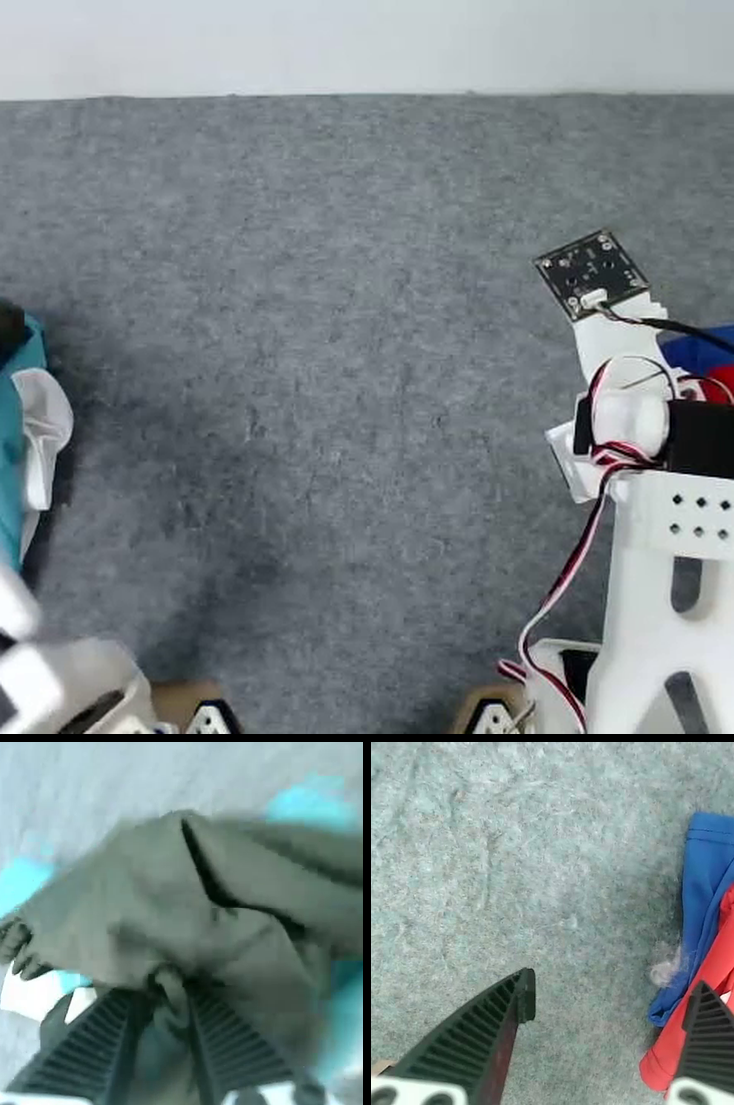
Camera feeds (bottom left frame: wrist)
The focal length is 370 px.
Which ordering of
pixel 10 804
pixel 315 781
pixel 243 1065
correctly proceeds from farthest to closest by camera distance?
pixel 10 804 > pixel 315 781 > pixel 243 1065

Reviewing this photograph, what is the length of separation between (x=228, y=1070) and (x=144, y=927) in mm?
49

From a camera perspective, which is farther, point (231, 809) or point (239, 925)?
point (231, 809)

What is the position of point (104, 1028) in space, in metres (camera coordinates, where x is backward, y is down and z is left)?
(-0.101, 0.028, 0.021)

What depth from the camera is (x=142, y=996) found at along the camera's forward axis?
4.65 inches

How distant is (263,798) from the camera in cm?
24.5

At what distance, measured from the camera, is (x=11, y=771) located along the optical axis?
27.5 centimetres

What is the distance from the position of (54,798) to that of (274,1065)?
0.245 metres

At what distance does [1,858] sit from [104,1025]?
218 millimetres

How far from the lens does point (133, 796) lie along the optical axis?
9.93 inches

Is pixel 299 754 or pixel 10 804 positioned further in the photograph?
pixel 10 804

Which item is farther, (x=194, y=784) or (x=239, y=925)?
(x=194, y=784)

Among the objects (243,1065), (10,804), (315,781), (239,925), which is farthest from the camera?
(10,804)

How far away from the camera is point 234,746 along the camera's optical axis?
24.8 centimetres

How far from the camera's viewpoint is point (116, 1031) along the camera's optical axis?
0.101m

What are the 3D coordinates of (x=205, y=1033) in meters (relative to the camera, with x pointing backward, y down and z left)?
(-0.100, 0.029, -0.006)

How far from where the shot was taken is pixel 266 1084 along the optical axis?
81mm

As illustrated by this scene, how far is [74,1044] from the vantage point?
94mm

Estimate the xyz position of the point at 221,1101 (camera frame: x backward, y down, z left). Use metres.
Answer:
(-0.077, 0.037, -0.008)

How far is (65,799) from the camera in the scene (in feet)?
0.871

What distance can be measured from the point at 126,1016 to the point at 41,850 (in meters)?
0.196

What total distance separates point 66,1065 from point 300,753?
23.8 centimetres

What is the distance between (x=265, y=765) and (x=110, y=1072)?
0.223 meters
